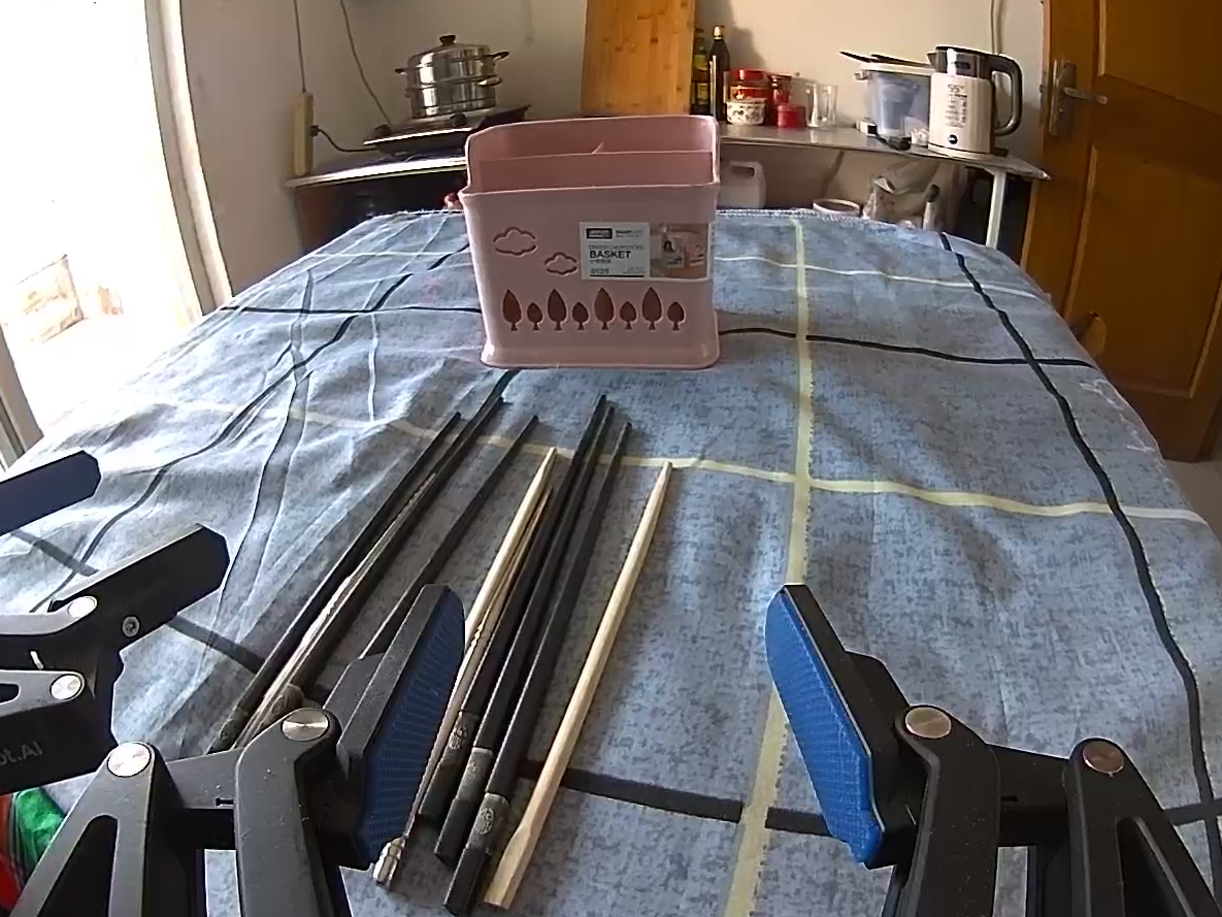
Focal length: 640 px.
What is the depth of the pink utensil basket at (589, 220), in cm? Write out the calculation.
Physical size ~ 13.7 cm
Edges: (470, 242), (711, 242)
Apparent size = 711 - 470 = 241 px
Distance = focal length * physical size / apparent size = 640 * 13.7 / 241 = 36.4 cm
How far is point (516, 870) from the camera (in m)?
0.140
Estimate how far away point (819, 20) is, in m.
1.338
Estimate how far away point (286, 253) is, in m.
1.527
